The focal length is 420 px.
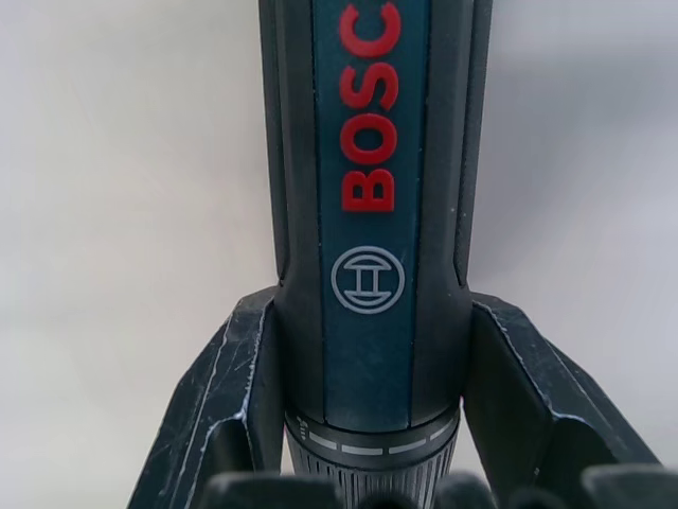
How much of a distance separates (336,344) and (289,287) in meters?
0.013

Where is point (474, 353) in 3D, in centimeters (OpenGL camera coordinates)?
(2.6, -1.9, -8.2)

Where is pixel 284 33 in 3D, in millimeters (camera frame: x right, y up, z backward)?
(-9, 33, -61)

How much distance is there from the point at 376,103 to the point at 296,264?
0.095 ft

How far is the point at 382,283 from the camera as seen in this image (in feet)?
0.224

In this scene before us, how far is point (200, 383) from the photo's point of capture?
0.064 meters

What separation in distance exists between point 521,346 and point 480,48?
4.9 cm

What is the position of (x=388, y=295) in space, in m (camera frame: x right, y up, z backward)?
(0.007, -0.007, -0.069)

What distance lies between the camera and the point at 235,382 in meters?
0.064

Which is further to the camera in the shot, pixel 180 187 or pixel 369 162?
pixel 180 187

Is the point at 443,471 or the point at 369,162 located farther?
the point at 443,471

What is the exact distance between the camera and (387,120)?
0.061 metres

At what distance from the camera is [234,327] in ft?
0.249

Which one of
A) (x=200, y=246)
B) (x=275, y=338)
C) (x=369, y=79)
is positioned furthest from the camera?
(x=200, y=246)

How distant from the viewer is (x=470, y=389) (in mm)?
86

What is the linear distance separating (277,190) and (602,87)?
0.235ft

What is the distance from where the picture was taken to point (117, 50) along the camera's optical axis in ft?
0.283

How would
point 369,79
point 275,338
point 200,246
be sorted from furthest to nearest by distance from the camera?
point 200,246 → point 275,338 → point 369,79

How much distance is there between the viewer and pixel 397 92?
0.198 feet

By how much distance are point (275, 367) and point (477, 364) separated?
0.128 feet

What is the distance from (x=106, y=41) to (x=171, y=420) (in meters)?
0.078

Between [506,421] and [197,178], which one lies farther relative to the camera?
[197,178]

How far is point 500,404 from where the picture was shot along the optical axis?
73 millimetres
